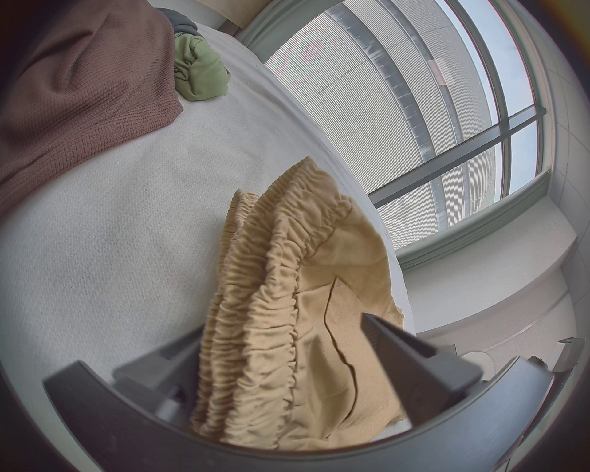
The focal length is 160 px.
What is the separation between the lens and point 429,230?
4.614ft

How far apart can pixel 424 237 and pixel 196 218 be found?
2058mm

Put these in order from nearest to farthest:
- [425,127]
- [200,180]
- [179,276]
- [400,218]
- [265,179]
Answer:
1. [179,276]
2. [200,180]
3. [265,179]
4. [425,127]
5. [400,218]

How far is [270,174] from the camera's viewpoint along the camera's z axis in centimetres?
17.8

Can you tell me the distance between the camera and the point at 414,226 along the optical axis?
1.412 m

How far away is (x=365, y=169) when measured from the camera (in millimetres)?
1199

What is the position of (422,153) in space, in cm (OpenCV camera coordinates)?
(106.2, -69.1, 101.3)

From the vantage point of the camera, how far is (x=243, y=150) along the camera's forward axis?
15.8cm

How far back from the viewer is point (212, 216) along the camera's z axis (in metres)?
0.102

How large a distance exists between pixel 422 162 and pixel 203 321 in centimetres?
167.0

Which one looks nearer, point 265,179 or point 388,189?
point 265,179

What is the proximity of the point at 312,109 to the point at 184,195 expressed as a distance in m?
1.181

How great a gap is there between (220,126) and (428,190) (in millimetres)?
1633

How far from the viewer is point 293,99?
24.12 inches

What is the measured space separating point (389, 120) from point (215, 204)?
1348 mm

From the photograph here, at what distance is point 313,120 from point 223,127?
0.817 m

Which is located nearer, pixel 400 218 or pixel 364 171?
pixel 364 171

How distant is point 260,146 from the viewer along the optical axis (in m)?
0.187

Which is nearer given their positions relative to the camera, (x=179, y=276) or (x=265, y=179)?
(x=179, y=276)

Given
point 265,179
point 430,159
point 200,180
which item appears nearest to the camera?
point 200,180

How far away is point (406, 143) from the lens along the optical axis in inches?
38.69

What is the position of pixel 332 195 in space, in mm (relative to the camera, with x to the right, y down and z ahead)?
(17, -19, 70)

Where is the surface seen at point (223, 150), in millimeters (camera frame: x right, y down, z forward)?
(-70, -84, 135)
